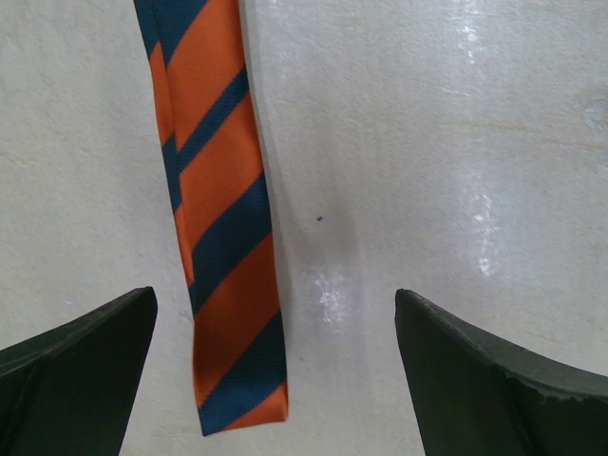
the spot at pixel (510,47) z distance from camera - 15.9 cm
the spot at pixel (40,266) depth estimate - 19.5 cm
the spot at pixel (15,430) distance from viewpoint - 7.1 cm
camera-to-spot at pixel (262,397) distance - 15.3 cm
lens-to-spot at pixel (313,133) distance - 17.1 cm
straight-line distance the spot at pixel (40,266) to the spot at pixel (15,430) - 14.6 cm
